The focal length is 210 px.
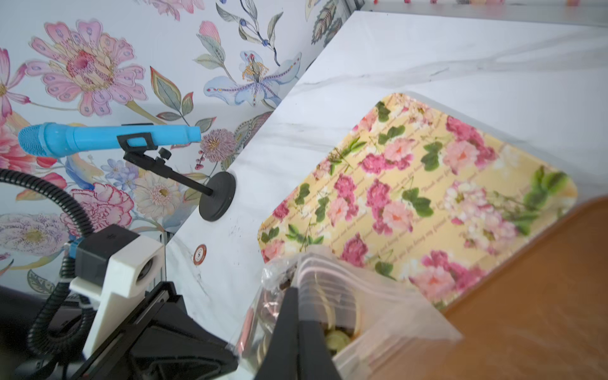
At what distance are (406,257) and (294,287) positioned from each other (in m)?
0.17

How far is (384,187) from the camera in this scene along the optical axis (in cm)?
26.4

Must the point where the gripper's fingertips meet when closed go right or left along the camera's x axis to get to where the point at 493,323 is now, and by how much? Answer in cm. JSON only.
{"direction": "right", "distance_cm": 15.5}

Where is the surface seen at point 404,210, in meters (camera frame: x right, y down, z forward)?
(0.122, 0.029, 0.240)

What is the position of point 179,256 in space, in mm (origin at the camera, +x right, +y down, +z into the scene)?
(-274, 161, 496)

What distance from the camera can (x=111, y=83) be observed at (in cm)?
38.8

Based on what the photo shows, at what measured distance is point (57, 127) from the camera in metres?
0.31

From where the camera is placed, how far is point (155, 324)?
18.8cm

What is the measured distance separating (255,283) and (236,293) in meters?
0.04

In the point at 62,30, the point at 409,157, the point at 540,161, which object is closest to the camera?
the point at 540,161

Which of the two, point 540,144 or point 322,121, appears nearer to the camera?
point 540,144

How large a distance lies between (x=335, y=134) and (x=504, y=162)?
0.21 metres

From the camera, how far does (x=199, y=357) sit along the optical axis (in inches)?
6.80

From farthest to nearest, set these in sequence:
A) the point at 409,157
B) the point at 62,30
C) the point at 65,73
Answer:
the point at 65,73 → the point at 62,30 → the point at 409,157

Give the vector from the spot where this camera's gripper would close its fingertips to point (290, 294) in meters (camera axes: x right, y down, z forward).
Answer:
(-0.003, -0.007, -0.007)

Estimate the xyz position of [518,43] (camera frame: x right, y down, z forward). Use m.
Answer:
(0.250, -0.145, 0.239)

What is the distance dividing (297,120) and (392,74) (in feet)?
0.59

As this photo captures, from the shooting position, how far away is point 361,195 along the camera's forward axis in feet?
0.91

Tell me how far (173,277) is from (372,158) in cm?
48.5

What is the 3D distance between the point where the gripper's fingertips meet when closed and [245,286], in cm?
28.1

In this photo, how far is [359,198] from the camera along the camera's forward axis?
10.92 inches

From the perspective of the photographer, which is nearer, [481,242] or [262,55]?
[481,242]

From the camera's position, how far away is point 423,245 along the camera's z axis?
21.7 centimetres

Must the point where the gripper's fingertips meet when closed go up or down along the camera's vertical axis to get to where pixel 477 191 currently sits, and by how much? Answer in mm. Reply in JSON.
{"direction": "up", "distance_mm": 42}

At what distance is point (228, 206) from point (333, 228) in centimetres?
25.9

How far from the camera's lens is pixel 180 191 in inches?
22.06

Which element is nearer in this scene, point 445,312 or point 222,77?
point 445,312
